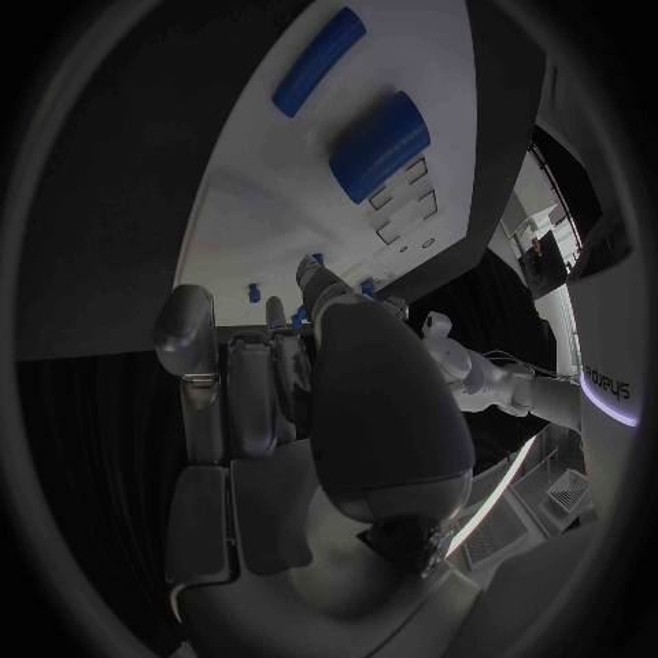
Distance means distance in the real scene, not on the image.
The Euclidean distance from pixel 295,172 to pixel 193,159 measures 6.8cm.
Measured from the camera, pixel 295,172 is 11.0cm away.
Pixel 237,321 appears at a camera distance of 29.3cm.
